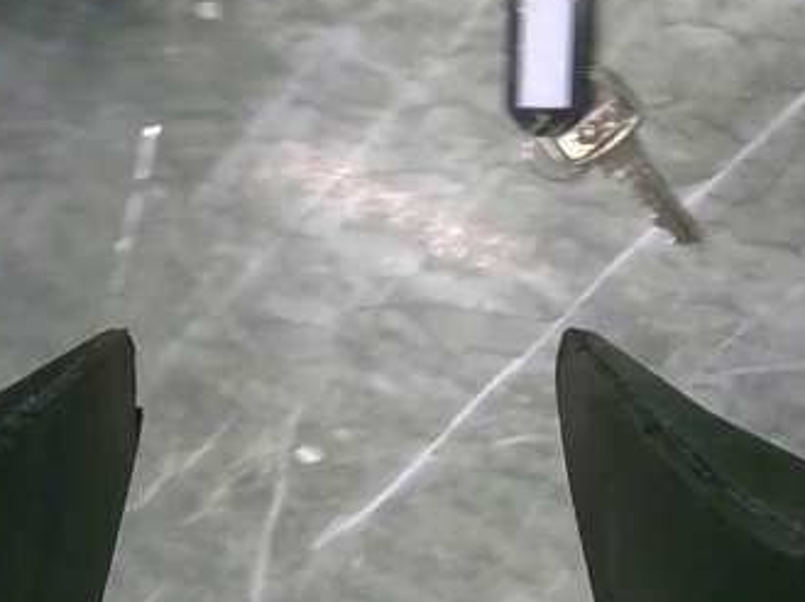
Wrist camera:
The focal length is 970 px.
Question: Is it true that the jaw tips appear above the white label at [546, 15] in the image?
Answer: no

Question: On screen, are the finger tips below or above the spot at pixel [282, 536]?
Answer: above

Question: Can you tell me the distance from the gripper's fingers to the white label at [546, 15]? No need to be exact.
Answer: 13 centimetres

